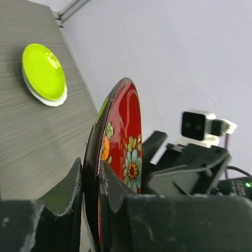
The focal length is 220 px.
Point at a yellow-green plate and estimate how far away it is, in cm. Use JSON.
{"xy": [44, 67], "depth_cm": 59.5}
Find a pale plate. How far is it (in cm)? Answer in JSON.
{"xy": [55, 101], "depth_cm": 58.7}
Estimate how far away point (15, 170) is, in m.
0.45
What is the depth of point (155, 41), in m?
0.70
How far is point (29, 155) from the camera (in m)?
0.49
